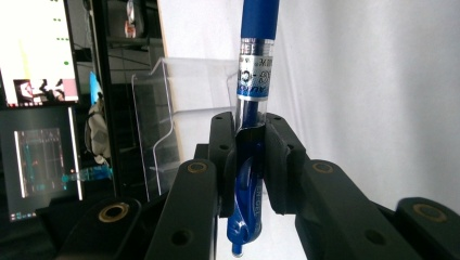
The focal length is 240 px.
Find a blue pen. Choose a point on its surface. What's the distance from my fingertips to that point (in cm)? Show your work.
Where the fingertips would meet: at (251, 134), depth ≈ 11.2 cm
Blue pen: at (256, 29), depth ≈ 8.8 cm
Ahead = object depth - fingertip depth = 8.8 - 11.2 = -2.4 cm
Right of the fingertips ≈ 0.0 cm
Down from the fingertips ≈ -4.0 cm
Distance = √(ahead² + right² + down²) = √((-2.4)² + 0.0² + (-4.0)²) = 4.7 cm
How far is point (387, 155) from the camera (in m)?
0.128
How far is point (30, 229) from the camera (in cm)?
130.4
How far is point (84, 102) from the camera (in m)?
1.451
